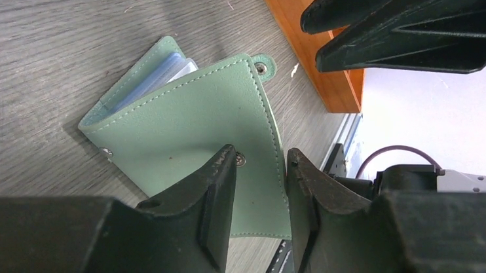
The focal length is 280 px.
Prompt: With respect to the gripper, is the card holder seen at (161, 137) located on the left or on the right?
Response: Left

